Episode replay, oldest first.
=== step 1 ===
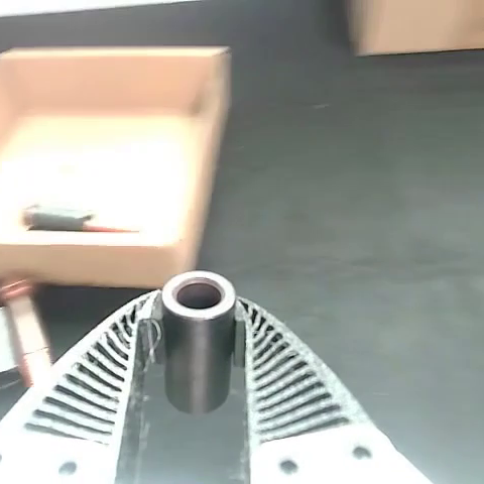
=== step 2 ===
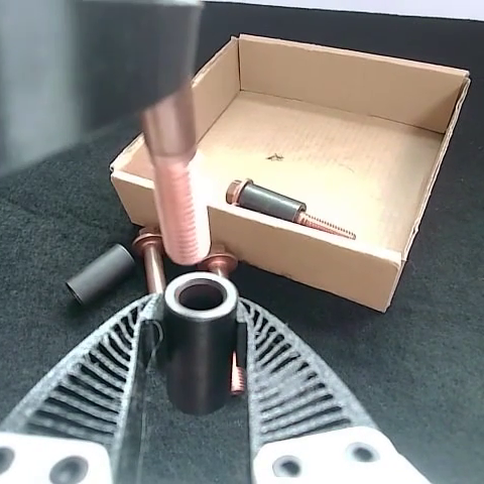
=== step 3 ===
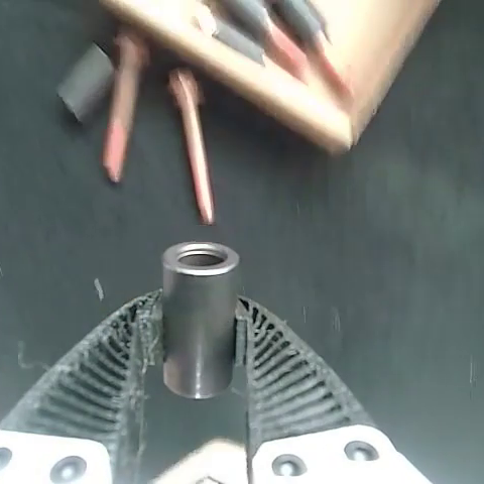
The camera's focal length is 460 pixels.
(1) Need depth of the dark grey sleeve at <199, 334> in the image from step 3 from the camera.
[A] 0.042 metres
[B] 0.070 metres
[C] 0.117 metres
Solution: C
